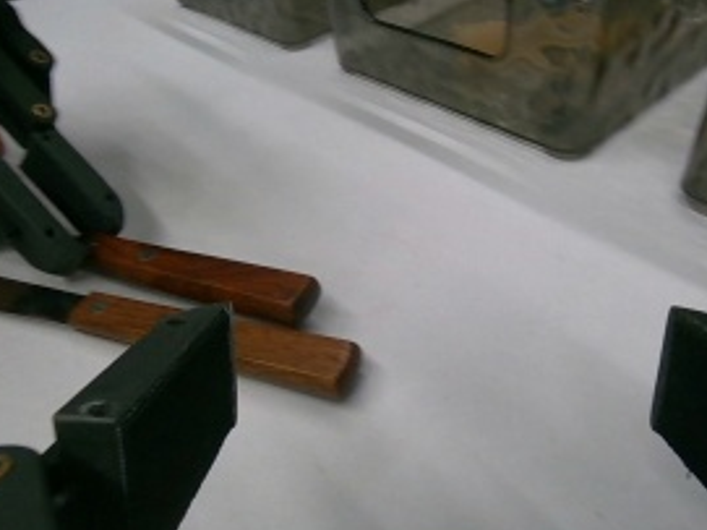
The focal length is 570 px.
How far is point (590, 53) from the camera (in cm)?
19.0
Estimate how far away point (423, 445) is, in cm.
14.4
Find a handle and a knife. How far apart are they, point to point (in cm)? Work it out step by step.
Handle: pixel (267, 293), depth ≈ 17.1 cm
Knife: pixel (301, 361), depth ≈ 15.4 cm
Difference across the image ≈ 2.2 cm
Depth difference = 17.1 - 15.4 = 1.7 cm
Total distance = sqrt(difference across the image^2 + depth difference^2) = sqrt(2.2^2 + 1.7^2) = 2.8 cm
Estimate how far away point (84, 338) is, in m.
0.185
